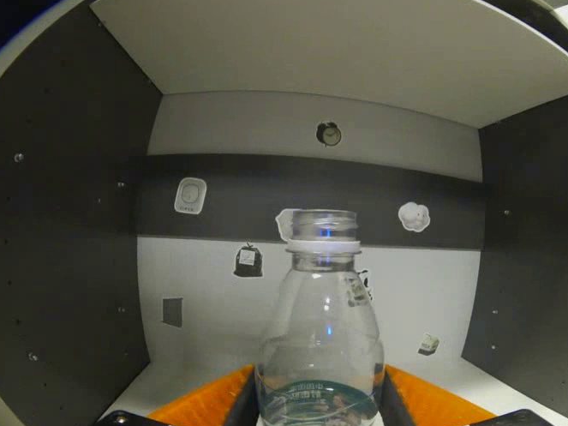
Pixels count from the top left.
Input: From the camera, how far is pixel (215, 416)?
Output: 3 in
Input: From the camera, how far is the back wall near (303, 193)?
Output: 13 in
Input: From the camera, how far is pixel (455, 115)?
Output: 13 in
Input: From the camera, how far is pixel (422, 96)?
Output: 12 in
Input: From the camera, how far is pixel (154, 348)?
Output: 12 in
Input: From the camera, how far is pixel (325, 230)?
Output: 4 in
